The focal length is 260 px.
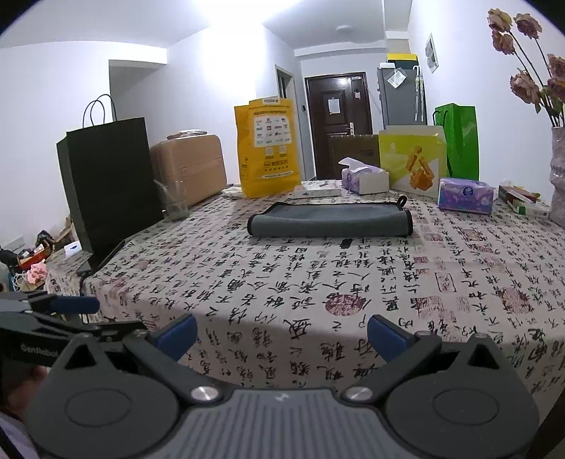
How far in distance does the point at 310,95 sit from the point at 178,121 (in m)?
2.690

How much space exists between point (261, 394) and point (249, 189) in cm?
80.3

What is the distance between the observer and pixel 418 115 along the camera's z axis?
2.604m

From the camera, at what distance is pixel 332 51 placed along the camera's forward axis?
12.063 feet

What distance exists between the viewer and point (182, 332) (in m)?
0.110

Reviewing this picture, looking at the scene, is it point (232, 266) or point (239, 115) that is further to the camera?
point (239, 115)

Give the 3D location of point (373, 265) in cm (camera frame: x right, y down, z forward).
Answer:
(12.2, 1.4, 34.4)

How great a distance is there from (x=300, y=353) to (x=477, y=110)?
1672mm

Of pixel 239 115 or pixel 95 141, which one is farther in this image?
pixel 239 115

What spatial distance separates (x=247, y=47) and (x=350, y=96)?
247.8cm

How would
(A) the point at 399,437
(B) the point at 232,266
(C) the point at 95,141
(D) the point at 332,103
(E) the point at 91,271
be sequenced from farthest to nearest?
(D) the point at 332,103
(C) the point at 95,141
(E) the point at 91,271
(B) the point at 232,266
(A) the point at 399,437

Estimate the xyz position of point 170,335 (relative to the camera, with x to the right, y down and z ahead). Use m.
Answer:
(-0.048, 0.034, 0.100)

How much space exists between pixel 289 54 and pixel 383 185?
446.4 centimetres

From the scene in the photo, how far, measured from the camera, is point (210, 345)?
0.996 feet

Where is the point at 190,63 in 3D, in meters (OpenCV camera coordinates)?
(-1.265, -2.615, 2.713)

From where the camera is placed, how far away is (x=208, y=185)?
0.887 meters

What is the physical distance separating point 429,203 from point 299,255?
405 millimetres

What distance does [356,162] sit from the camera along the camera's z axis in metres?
0.719

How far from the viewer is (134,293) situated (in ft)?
1.155

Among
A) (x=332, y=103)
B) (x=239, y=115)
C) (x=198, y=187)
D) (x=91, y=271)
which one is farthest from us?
(x=332, y=103)

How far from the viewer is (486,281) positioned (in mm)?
261

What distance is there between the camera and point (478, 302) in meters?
0.231

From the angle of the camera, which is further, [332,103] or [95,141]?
[332,103]
